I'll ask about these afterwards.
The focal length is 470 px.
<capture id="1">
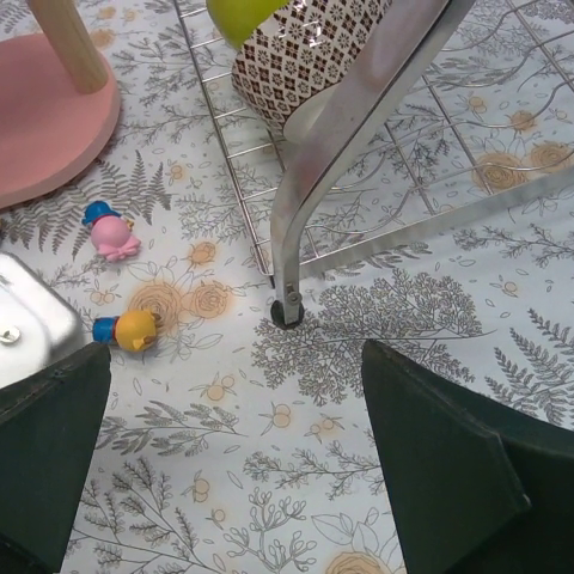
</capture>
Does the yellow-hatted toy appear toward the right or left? left
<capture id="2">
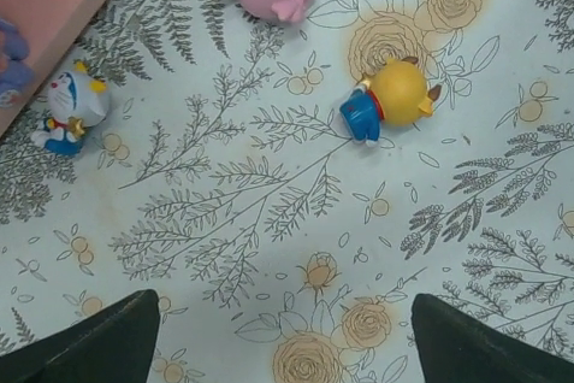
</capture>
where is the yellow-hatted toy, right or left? right
